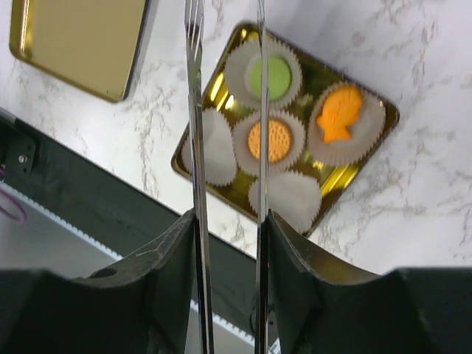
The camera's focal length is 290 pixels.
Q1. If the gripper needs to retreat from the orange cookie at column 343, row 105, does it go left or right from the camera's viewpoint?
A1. Left.

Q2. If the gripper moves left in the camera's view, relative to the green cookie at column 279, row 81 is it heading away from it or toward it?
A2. Away from it.

